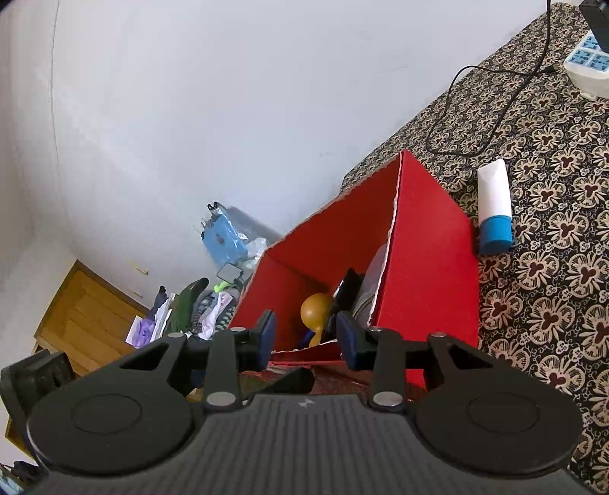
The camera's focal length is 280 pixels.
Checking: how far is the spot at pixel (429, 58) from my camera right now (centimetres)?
46.0
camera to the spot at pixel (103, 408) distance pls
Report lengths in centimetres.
4.3
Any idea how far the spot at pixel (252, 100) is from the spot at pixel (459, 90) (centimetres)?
49.8
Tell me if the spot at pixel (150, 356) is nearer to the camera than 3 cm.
No.
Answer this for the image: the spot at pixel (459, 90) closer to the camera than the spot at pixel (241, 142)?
Yes.
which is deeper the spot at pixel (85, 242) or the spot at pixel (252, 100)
spot at pixel (85, 242)
